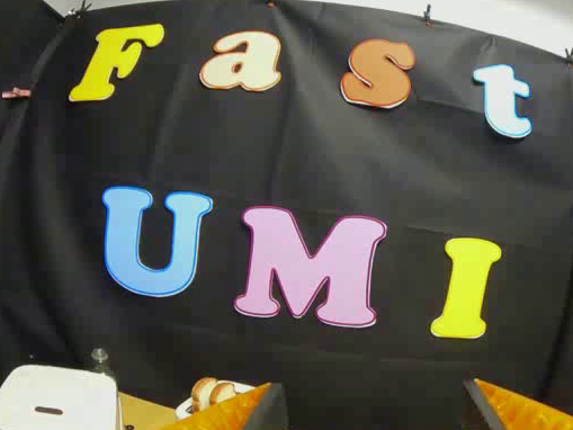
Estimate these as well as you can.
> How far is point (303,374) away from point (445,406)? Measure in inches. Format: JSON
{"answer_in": 15.9}
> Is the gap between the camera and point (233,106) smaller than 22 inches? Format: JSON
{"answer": false}
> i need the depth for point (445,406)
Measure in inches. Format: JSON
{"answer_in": 30.9}
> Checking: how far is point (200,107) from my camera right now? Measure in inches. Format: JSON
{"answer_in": 37.7}
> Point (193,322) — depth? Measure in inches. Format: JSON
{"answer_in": 35.6}
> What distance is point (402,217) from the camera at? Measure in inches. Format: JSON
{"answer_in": 34.5}
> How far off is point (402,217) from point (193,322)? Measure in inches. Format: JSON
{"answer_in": 24.9}
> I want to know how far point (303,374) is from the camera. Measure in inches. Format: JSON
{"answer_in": 33.6}
